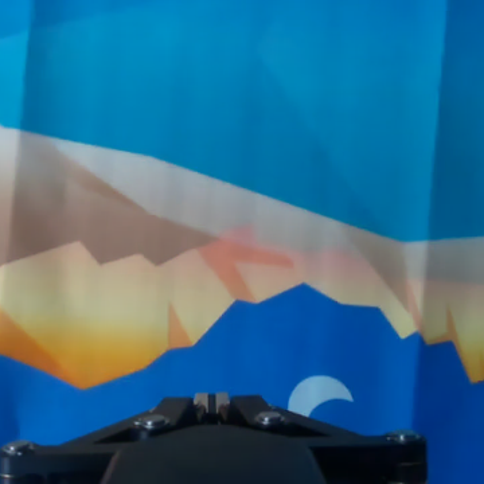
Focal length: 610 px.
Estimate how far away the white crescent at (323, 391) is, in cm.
34.0
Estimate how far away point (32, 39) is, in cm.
33.6
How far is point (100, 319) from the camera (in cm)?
33.9
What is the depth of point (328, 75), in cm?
33.7
